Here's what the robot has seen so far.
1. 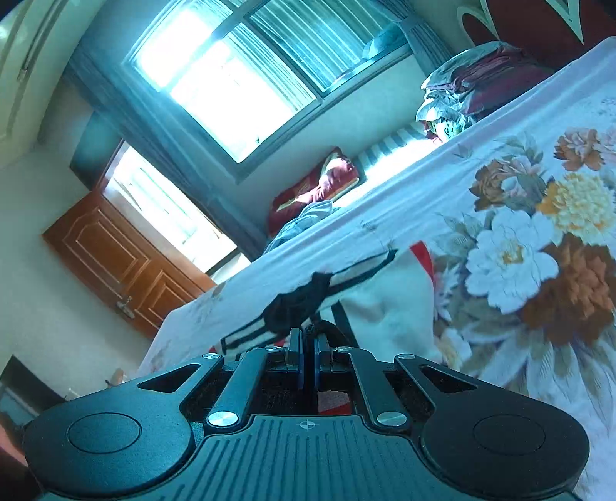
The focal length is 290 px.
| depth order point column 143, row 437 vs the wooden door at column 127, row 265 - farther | the wooden door at column 127, row 265 |
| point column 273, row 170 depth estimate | 6 ft |
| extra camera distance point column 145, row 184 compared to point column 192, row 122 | 6 ft |
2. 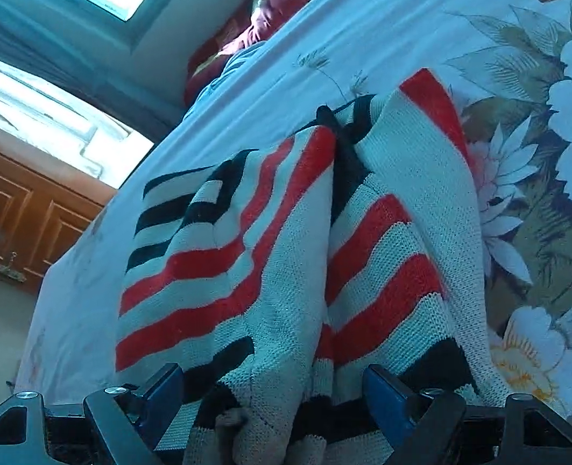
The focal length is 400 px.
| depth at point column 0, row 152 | 7 ft |
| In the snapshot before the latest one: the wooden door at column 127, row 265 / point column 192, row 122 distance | 4 ft |
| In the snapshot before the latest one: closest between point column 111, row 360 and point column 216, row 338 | point column 216, row 338 |
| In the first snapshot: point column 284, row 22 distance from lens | 5 ft |
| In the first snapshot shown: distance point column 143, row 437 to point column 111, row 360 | 8 ft |
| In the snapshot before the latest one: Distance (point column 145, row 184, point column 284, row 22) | 11 ft |
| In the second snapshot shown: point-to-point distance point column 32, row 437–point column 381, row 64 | 1 ft |
